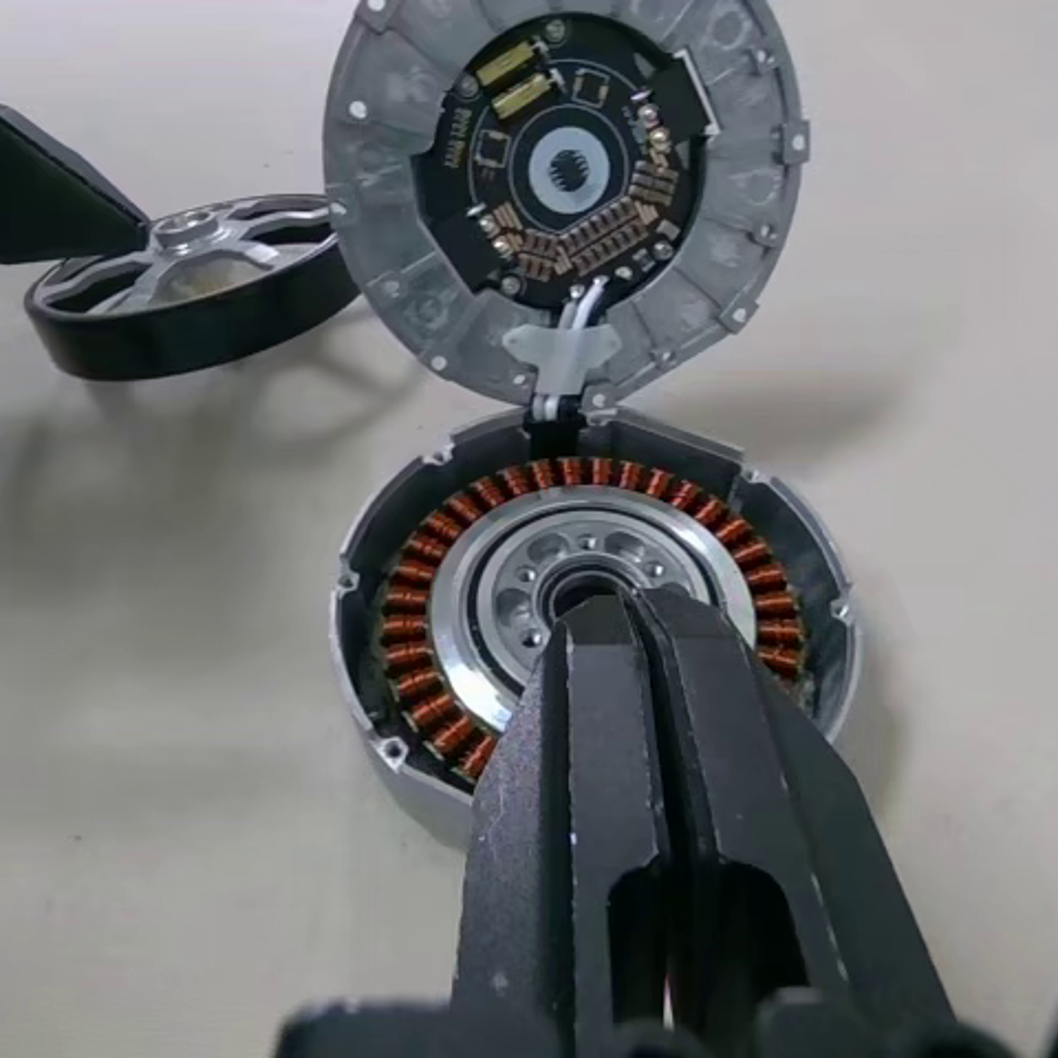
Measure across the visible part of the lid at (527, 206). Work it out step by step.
Actual size ≈ 8.9 cm
Edge pixels: (331, 206), (794, 206)
Size in the image = 794 - 331 = 463 px
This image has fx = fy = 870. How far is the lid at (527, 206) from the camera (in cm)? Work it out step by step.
Distance = focal length × actual size / size in the image = 870 × 8.9 / 463 = 16.7 cm
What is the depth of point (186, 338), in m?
0.185
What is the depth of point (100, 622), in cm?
17.7
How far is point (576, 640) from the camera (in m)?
0.083
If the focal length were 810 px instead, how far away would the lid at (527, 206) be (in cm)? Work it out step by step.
Distance = focal length × actual size / size in the image = 810 × 8.9 / 463 = 15.6 cm
